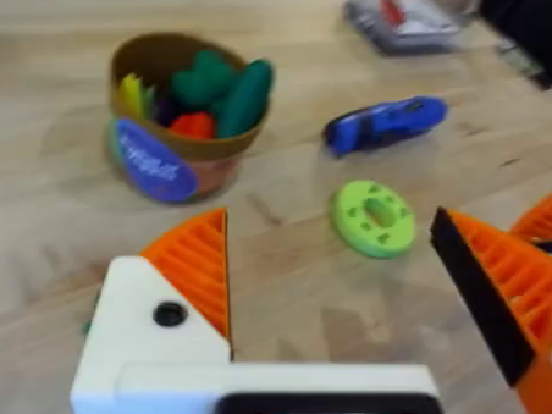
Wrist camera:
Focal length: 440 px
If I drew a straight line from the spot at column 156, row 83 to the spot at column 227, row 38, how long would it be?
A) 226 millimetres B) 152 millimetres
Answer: A)
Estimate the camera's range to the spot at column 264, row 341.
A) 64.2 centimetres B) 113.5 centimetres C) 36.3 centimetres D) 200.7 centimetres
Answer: C)
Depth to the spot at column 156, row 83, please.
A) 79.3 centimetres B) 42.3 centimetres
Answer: B)
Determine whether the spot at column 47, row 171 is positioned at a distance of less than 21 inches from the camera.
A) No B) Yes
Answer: B)
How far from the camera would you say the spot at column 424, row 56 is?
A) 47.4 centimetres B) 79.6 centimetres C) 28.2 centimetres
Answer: B)
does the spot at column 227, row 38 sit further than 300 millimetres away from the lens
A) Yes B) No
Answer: A)
